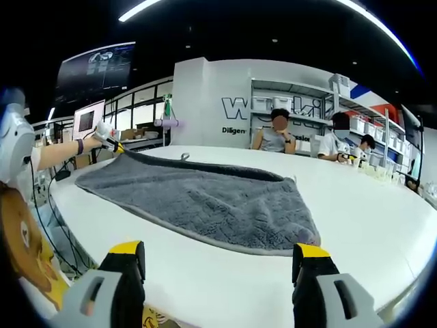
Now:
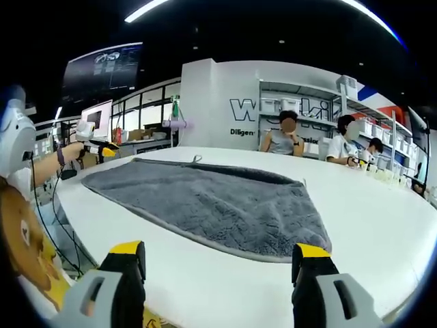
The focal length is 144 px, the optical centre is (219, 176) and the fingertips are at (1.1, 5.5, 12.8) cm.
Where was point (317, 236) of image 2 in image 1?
[305, 230]
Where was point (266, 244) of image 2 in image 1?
[255, 238]
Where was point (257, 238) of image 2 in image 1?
[246, 232]
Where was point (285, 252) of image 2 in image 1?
[273, 245]
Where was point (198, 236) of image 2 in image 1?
[189, 230]
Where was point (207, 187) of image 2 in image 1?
[199, 184]
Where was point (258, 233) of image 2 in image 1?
[247, 227]
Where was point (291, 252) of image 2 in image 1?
[281, 246]
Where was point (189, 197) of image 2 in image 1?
[181, 195]
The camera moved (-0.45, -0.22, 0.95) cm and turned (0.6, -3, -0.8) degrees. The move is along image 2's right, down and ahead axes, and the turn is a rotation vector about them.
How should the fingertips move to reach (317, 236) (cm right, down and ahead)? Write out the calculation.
Same point in image 1: (305, 230)
Lens distortion: too large to triangulate
Depth ≈ 16.0 cm
Right of the camera ≈ 14.1 cm
Down from the camera ≈ 8.7 cm
Offset = (right, down, depth) - fingertips = (14.1, 8.7, 16.0) - (1.1, 5.5, 12.8) = (13.0, 3.2, 3.2) cm
Would the fingertips close on that exact spot? no
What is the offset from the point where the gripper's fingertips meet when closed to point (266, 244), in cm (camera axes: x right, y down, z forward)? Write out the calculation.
Same point in image 1: (255, 238)
Lens distortion: too large to triangulate
Depth ≈ 16.1 cm
Right of the camera ≈ 5.9 cm
Down from the camera ≈ 8.7 cm
Offset = (right, down, depth) - fingertips = (5.9, 8.7, 16.1) - (1.1, 5.5, 12.8) = (4.8, 3.2, 3.3) cm
Would the fingertips close on that exact spot? no
